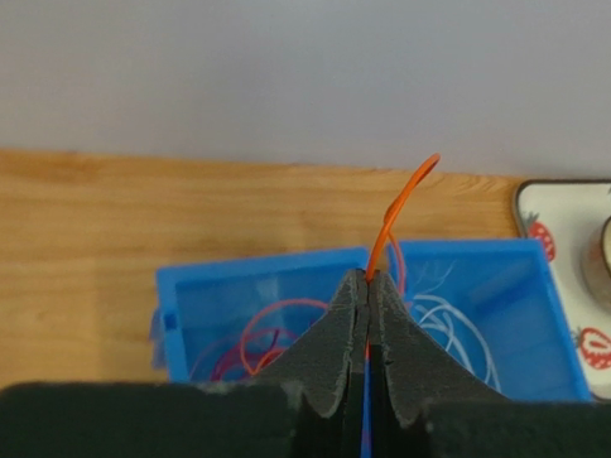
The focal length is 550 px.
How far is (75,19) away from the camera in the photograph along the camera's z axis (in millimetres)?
371

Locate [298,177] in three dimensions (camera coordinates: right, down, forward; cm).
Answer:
(-0.5, -5.3, 55.9)

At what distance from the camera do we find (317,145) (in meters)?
0.54

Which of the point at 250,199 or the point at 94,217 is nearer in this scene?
the point at 94,217

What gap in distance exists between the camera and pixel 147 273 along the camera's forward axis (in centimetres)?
47.6

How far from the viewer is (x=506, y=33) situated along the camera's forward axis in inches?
16.47

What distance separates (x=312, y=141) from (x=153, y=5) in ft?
0.68

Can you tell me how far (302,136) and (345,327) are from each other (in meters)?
0.43

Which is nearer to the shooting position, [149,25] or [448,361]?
[448,361]

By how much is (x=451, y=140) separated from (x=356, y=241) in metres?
0.15

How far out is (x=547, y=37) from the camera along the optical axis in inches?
16.71

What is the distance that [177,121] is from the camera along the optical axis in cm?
48.2

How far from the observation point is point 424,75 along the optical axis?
455 mm

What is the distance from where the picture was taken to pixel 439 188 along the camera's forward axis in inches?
23.87

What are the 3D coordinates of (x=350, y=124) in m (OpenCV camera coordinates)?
(0.043, -0.099, 0.510)

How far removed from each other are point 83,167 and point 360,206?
26.0cm

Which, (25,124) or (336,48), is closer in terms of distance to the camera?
(336,48)
